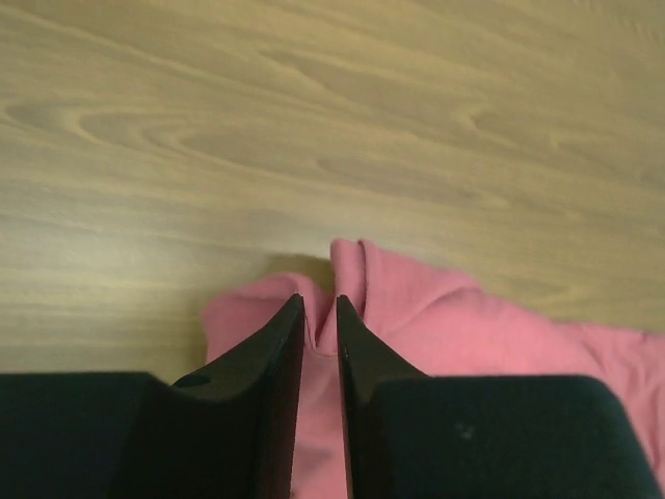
how far is the surface at (272, 440) from the surface at (262, 164) in real life
Report lengths in centimeters. No need to be exact. Tell me briefly. -> roughly 23 cm
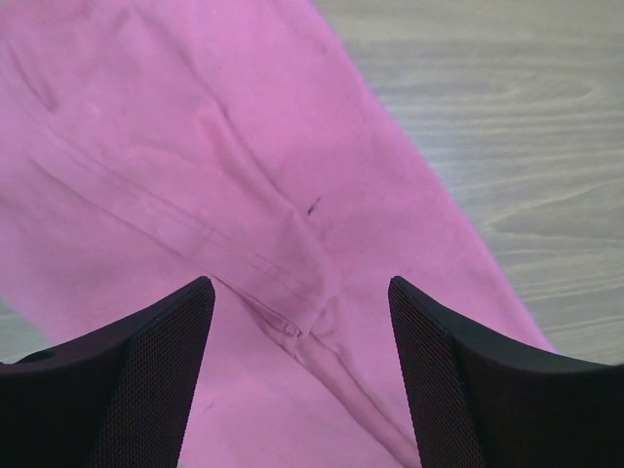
how far is the surface at (27, 114) from the surface at (234, 288) in real life
Report lengths in centimeters. No need to be exact. Tell me briefly. -> roughly 15 cm
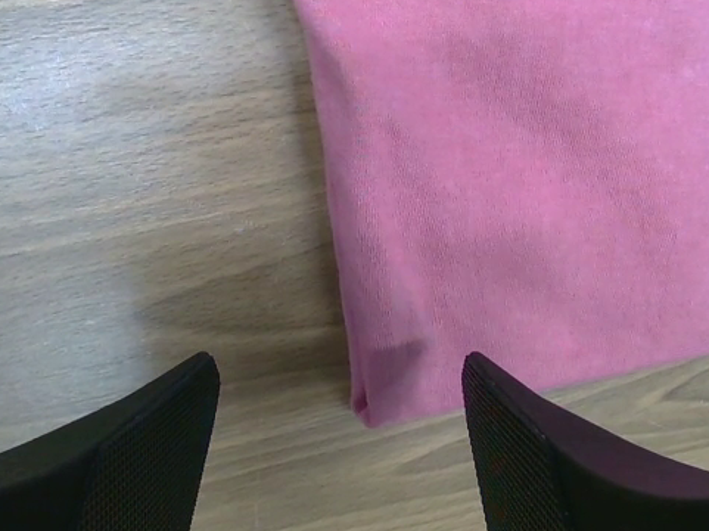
how far is the surface at (423, 506) from the surface at (161, 247) in real life
Report lengths in centimeters. No need to be exact. Tell me briefly. -> roughly 12 cm
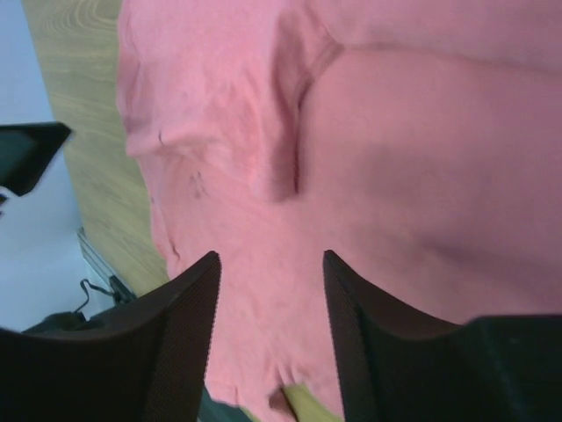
how far is the surface at (10, 182) from the surface at (190, 347) in real life
Report lengths in centimeters. No need to be exact. Tell me briefly. -> roughly 29 cm
